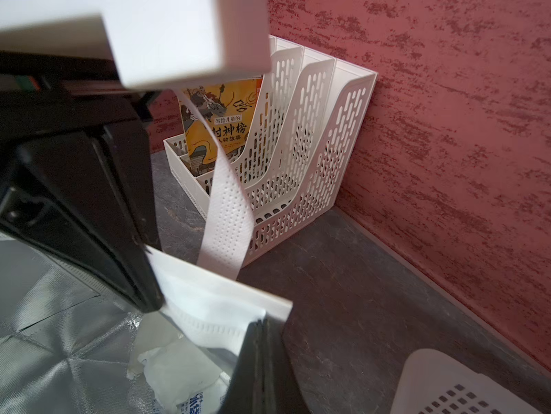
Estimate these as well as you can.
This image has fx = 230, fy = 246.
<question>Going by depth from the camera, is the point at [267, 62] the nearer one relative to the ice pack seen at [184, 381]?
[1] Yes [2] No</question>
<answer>1</answer>
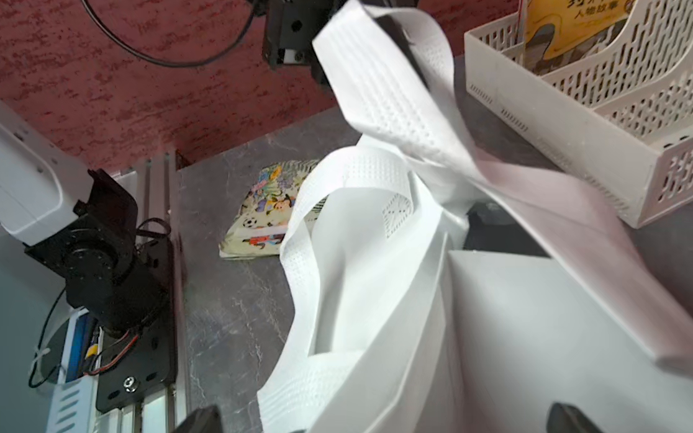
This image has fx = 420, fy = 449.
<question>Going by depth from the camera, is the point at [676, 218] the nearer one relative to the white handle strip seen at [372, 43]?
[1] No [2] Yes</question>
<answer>1</answer>
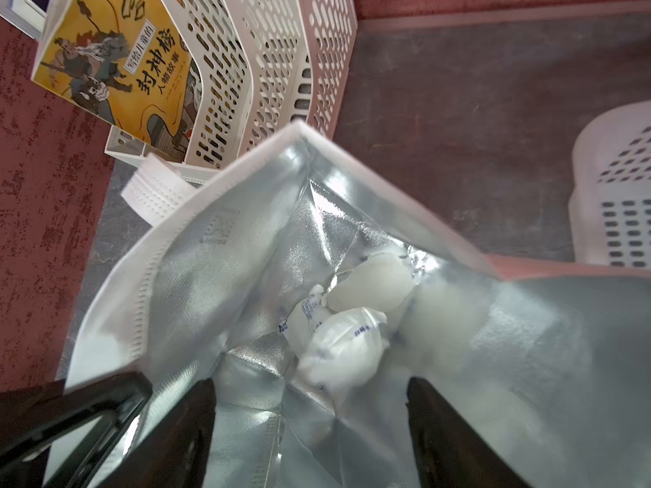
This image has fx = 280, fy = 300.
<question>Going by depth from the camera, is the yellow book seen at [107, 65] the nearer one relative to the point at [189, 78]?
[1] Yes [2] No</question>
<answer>1</answer>
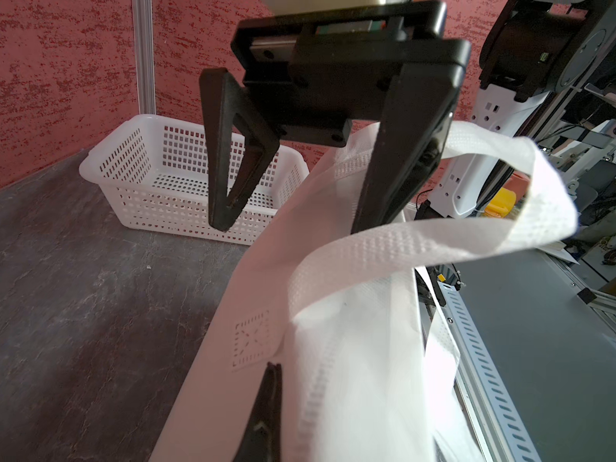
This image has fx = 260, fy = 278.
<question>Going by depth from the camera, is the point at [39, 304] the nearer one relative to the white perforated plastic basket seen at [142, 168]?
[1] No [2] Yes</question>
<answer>2</answer>
